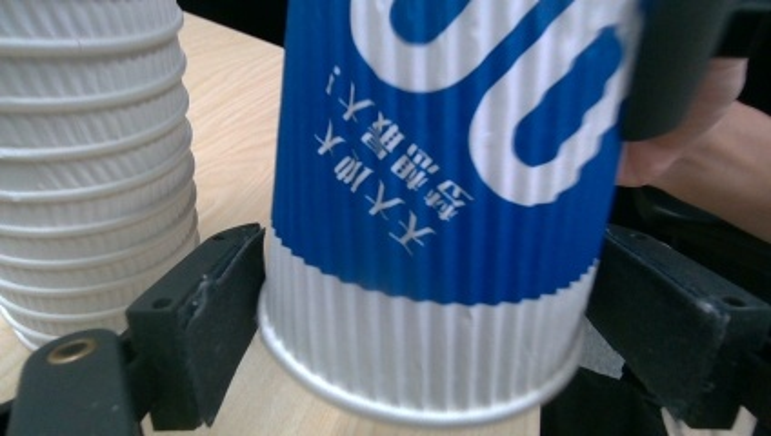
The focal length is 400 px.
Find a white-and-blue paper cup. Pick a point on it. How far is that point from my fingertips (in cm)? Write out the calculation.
Where the fingertips would meet: at (419, 244), depth: about 11.4 cm
White-and-blue paper cup: at (451, 142), depth: about 5.0 cm
Ahead = object depth - fingertip depth = 5.0 - 11.4 = -6.4 cm
Right of the fingertips: about -0.1 cm
Down from the fingertips: about -1.7 cm
Distance = sqrt(ahead^2 + right^2 + down^2) = sqrt((-6.4)^2 + (-0.1)^2 + (-1.7)^2) = 6.6 cm
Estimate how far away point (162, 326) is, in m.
0.062
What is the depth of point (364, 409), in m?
0.063
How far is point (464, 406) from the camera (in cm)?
6.2
